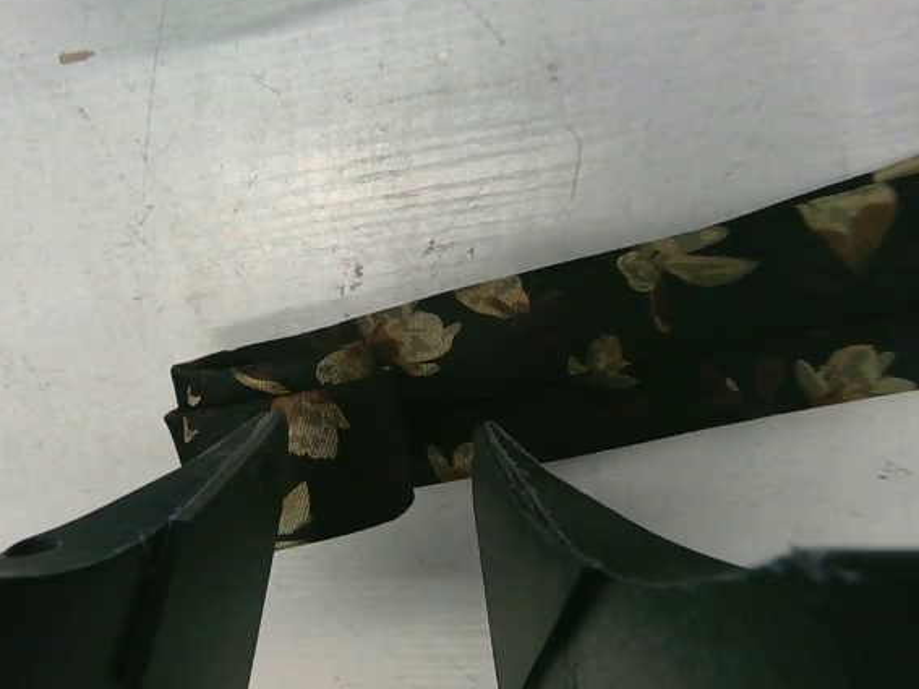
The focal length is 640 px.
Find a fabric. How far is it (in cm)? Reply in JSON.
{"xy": [778, 310], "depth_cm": 16.1}
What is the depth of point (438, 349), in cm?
18.1
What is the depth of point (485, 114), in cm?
17.9
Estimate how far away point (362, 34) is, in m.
0.18
